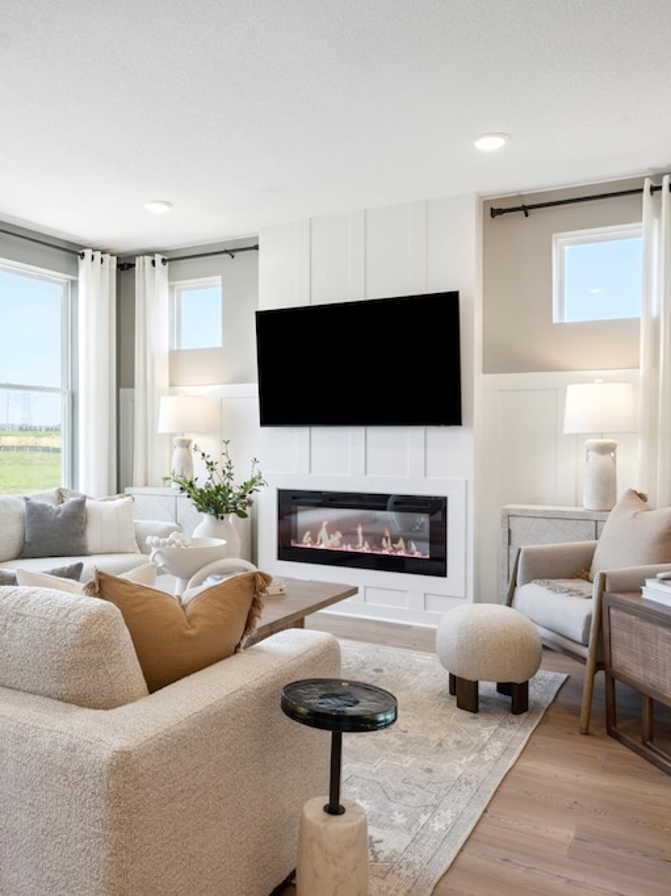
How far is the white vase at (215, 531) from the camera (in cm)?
432.4
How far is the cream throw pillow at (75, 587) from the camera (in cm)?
203.5
